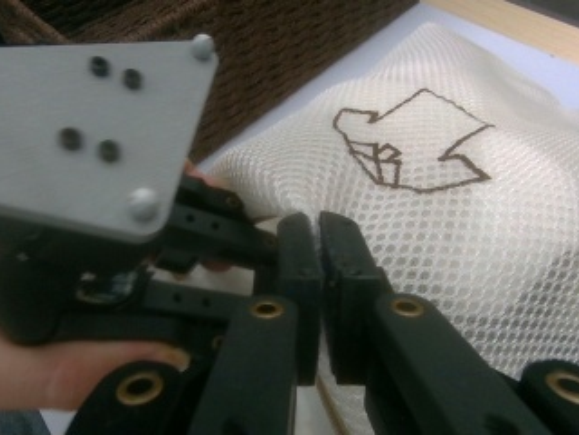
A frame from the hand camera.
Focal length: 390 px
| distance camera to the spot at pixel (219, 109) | 0.29 m |
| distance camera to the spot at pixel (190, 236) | 0.15 m |
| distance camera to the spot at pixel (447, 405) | 0.06 m |
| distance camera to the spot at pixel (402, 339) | 0.08 m |
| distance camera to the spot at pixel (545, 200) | 0.15 m |
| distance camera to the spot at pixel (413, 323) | 0.08 m |
